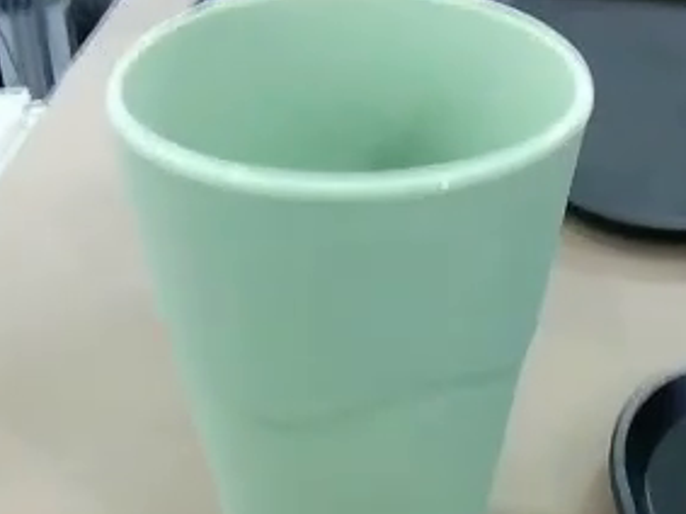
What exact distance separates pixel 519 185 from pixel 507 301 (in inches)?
1.02

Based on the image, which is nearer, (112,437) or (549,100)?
(549,100)

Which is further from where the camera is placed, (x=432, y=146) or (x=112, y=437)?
(x=112, y=437)

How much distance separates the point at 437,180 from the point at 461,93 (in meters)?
0.073

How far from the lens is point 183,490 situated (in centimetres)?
28.0

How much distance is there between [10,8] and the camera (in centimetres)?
179.3

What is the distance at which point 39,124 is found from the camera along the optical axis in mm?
495

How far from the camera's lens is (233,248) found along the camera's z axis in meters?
0.133

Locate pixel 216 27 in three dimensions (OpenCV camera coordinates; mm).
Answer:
(-27, -48, 179)

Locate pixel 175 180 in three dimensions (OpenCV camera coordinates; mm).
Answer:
(-25, -12, 131)

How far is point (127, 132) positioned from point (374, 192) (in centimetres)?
4.3

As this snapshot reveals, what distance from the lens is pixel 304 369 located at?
146mm

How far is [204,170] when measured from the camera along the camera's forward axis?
0.417 ft

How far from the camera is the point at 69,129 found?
1.604 feet

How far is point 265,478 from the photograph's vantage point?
0.174m

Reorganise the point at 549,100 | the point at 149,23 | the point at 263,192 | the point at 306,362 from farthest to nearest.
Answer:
the point at 149,23 → the point at 549,100 → the point at 306,362 → the point at 263,192

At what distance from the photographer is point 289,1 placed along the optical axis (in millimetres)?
187

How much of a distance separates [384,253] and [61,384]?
0.231m

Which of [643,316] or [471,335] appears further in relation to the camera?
[643,316]

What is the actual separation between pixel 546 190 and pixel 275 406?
0.061 meters

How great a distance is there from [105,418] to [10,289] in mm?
99

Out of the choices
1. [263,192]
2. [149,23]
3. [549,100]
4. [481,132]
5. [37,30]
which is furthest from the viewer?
[37,30]

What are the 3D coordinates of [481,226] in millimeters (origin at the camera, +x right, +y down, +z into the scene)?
(21, -5, 131)
